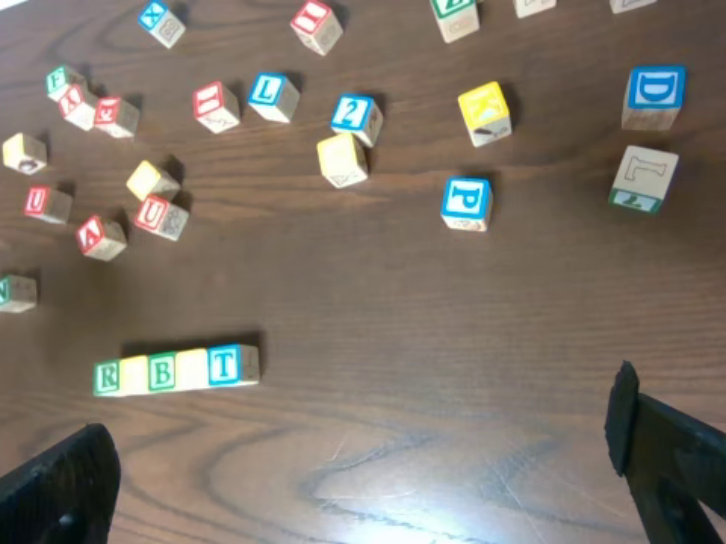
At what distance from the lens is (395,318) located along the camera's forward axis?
37.4 centimetres

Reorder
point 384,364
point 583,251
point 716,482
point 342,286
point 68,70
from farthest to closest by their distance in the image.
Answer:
point 68,70 > point 342,286 > point 384,364 > point 583,251 > point 716,482

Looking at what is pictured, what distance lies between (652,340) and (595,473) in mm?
92

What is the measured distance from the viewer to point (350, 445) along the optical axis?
36.5 cm

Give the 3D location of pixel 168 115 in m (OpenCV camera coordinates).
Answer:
(-0.201, -0.162, 0.501)

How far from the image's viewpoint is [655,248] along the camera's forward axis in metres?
0.33

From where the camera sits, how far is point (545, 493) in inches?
12.47

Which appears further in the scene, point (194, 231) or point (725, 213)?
point (194, 231)

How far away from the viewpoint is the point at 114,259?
0.48 meters

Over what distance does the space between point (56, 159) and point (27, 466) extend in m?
0.58

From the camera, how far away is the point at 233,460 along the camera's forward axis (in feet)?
1.29

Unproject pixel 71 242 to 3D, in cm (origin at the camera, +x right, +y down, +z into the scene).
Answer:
(-30.8, -3.1, 50.8)

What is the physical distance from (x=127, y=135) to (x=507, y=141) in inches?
15.08

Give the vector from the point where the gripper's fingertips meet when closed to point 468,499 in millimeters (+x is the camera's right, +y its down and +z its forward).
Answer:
(73, 119, 236)

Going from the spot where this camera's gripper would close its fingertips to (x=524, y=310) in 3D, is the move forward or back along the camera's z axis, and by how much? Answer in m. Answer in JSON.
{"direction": "forward", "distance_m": 0.251}

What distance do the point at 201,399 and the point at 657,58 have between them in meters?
0.44

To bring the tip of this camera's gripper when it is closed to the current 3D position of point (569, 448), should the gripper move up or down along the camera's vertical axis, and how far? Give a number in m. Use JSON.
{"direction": "down", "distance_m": 0.079}

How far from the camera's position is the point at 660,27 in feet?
1.17

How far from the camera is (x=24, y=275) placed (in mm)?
522

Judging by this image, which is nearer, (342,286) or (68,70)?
(342,286)

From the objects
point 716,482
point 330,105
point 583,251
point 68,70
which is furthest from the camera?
point 68,70

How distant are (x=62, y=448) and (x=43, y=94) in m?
0.65

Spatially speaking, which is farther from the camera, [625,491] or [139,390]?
[139,390]

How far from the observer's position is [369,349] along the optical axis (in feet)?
1.23

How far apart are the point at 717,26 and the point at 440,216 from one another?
23.0 cm

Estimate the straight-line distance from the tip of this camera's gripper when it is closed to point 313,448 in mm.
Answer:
299

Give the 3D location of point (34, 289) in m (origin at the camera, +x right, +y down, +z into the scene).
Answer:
(-0.349, 0.019, 0.508)
